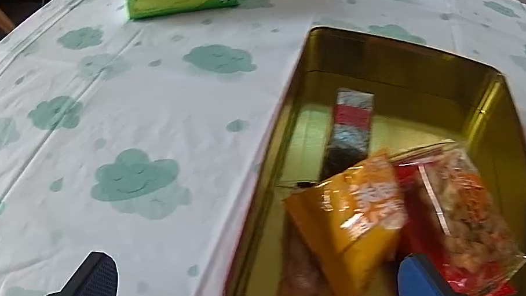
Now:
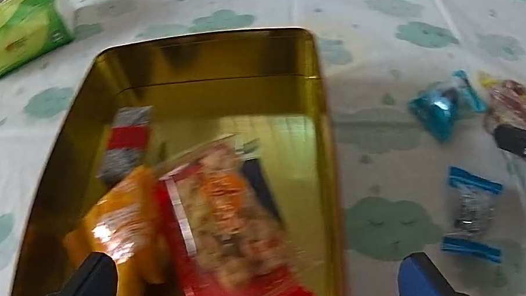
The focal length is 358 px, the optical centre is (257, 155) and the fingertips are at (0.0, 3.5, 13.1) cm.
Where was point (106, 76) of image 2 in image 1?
[310, 51]
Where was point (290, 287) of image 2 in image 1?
[509, 274]
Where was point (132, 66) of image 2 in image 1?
[328, 51]
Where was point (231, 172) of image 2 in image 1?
[473, 172]
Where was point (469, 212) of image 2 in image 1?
out of view
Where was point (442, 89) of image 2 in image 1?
out of view
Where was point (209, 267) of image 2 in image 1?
[456, 249]
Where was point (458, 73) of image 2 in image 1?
out of view
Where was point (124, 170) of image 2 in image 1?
[361, 147]
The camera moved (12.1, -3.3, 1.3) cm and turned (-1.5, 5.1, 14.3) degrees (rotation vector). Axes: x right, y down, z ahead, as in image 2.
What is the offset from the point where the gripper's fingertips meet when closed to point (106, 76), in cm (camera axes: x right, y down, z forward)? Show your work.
Match in image 1: (310, 51)
Lens distortion: too large to triangulate
Depth ≈ 27.1 cm
Right of the camera ≈ -12.5 cm
Down from the camera ≈ -6.6 cm
From the fingertips = (right, down, depth) - fingertips = (-12.5, -6.6, 27.1) - (0.0, 3.5, 13.1) = (-12.5, -10.1, 14.0) cm
Between the fingers? no
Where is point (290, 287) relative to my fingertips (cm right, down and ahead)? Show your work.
Match in image 1: (509, 274)
Lens distortion: too large to triangulate
Depth ≈ 15.4 cm
Right of the camera ≈ 1.5 cm
Down from the camera ≈ 5.9 cm
From the fingertips = (right, down, depth) - fingertips = (1.5, 5.9, 15.4) - (0.0, 3.5, 13.1) = (1.5, 2.4, 2.3) cm
Between the fingers? no
